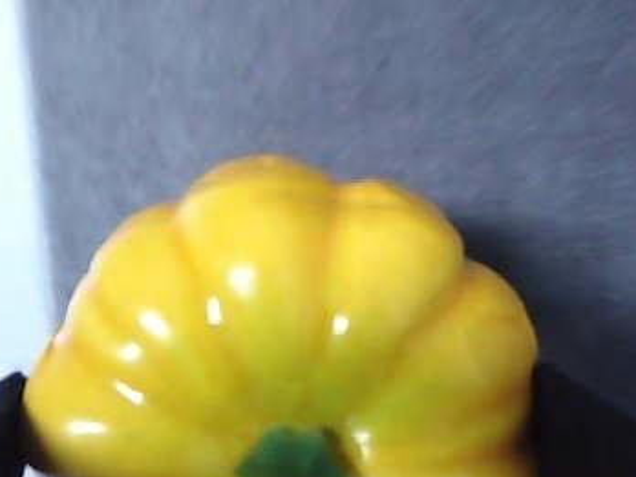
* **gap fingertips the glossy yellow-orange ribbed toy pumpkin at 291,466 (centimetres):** 2
